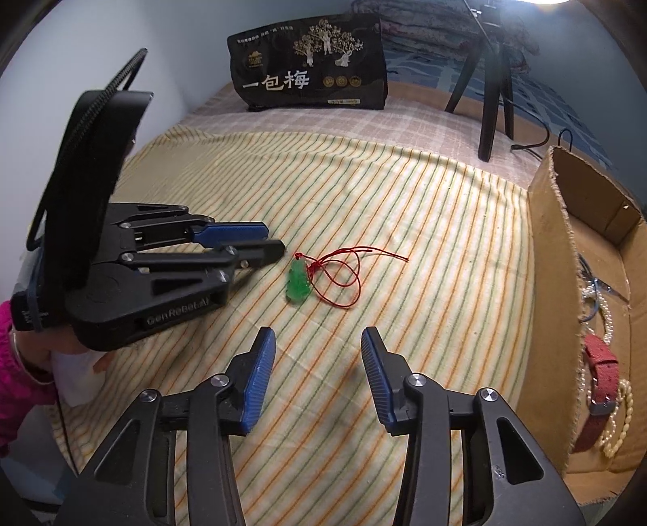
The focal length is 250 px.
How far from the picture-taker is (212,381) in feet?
0.25

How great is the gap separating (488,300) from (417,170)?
13.4 cm

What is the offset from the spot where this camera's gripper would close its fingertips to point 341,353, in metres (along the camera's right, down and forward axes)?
(0.012, 0.012, 0.007)

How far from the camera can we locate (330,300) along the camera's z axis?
154mm

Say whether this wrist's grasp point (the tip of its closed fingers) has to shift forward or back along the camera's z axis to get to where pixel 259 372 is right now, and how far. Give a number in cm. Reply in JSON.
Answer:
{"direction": "back", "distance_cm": 4.3}

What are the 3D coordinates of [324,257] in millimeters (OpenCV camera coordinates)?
(4, -7, 166)

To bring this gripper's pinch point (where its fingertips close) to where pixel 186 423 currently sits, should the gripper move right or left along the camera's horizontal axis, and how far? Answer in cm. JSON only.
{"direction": "left", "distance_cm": 4.3}

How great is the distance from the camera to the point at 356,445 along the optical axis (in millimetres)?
107

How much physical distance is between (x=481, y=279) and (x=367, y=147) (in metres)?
0.17

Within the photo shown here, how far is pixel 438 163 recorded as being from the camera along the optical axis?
0.20 m

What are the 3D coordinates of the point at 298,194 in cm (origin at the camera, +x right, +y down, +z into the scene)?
(-1.8, -6.5, 21.1)

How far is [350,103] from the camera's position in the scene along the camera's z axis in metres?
0.30

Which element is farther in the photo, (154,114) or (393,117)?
(154,114)

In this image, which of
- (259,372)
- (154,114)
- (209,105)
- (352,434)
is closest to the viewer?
(259,372)

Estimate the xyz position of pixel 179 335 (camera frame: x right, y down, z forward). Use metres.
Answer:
(-0.102, 0.048, 0.157)

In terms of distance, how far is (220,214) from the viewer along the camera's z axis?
0.703 ft

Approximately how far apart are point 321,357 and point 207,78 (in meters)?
0.60

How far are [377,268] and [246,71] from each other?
366 millimetres

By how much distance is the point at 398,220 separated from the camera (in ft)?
0.59

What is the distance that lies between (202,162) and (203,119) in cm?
19.6

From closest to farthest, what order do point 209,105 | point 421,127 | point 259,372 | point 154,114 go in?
point 259,372 → point 421,127 → point 154,114 → point 209,105

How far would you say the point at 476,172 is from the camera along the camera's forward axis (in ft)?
0.63

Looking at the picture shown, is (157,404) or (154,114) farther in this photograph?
(154,114)

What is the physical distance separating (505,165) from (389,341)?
249 millimetres

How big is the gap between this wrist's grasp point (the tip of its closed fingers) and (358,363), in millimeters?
27

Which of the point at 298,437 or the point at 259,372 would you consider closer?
the point at 259,372

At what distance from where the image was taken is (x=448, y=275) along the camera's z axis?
0.494 feet
